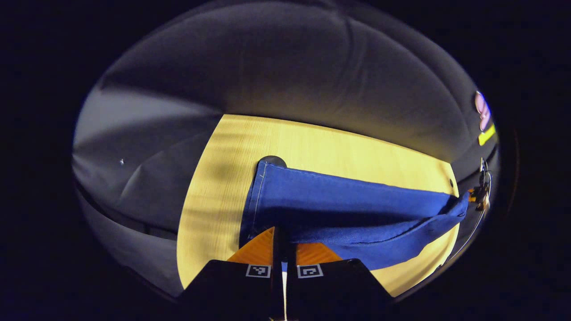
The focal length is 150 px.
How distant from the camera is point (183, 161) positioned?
0.478m
